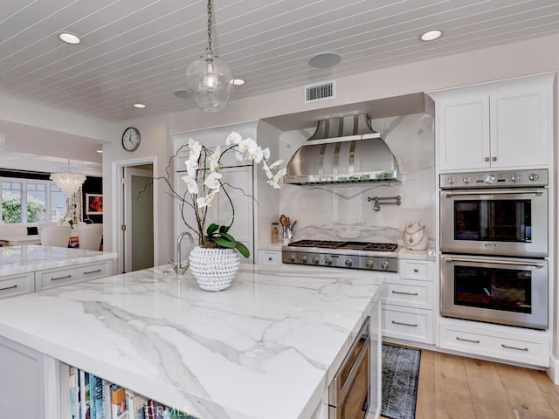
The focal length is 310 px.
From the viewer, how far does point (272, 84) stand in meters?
3.15

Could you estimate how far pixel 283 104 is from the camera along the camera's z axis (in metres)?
3.31

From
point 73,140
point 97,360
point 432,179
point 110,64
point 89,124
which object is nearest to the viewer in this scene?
point 97,360

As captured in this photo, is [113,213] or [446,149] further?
[113,213]

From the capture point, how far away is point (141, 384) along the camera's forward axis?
769mm

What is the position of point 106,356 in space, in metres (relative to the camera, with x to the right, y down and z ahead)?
(-0.47, 0.40, 0.86)

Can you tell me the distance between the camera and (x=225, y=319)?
3.67ft

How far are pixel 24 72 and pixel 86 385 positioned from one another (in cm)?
312

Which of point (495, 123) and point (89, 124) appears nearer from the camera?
point (495, 123)

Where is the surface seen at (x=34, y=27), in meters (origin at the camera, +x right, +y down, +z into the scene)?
(-1.70, -1.27, 2.17)

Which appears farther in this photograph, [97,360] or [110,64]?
[110,64]

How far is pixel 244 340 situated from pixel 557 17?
110 inches

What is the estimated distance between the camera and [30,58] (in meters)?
2.61

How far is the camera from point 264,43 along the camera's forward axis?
2.39 m

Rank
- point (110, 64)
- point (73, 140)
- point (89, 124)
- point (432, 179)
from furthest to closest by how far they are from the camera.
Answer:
point (73, 140) → point (89, 124) → point (432, 179) → point (110, 64)

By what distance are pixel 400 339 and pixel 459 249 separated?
1.00 metres

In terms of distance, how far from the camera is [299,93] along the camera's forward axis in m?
3.22

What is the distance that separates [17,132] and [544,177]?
6218mm

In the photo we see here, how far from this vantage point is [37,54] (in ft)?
8.36

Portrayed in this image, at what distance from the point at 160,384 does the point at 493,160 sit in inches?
109

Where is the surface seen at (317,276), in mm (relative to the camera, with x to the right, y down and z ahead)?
(222, 391, 1829)

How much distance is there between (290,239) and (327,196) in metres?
0.69

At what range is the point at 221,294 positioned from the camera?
4.73 ft
